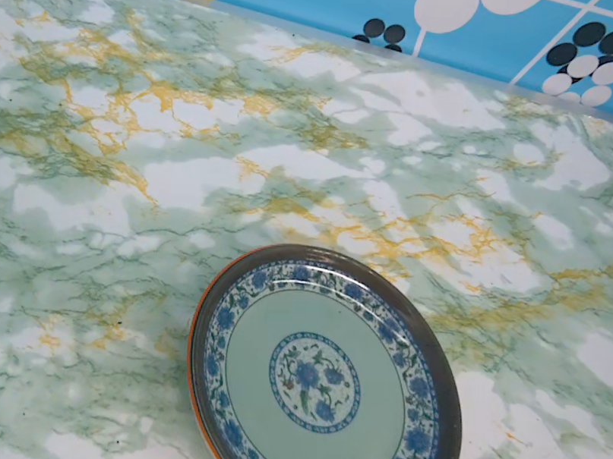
For point (428, 108) and point (217, 122), whose distance to the camera is larger? point (428, 108)
How much distance separates the camera from point (124, 264)? roughly 32.4 centimetres
So which is further, point (22, 345) or point (112, 278)? point (112, 278)
What is the distance between the camera and point (317, 455)? roughly 28.1 centimetres
